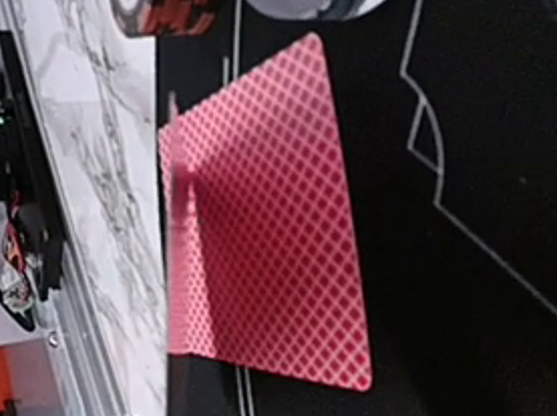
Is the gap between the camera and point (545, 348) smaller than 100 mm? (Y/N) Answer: Y
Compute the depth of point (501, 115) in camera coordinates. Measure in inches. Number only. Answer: 3.4
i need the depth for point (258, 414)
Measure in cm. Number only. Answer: 15.6
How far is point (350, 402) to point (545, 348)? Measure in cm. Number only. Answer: 4.8
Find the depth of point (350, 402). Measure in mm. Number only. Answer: 123
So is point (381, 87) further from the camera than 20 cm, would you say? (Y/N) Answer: N
